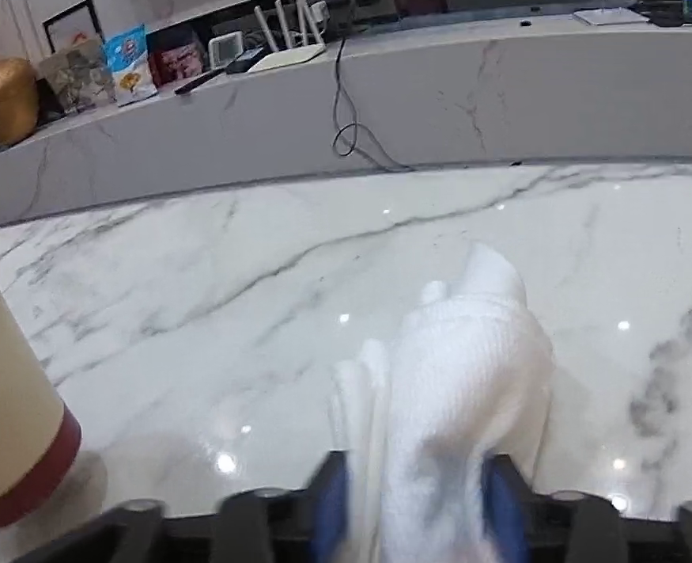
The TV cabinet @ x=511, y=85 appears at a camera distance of 1.3 metres.
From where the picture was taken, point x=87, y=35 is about 2.0 metres away.
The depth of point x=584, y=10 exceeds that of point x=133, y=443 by 1.1 metres.
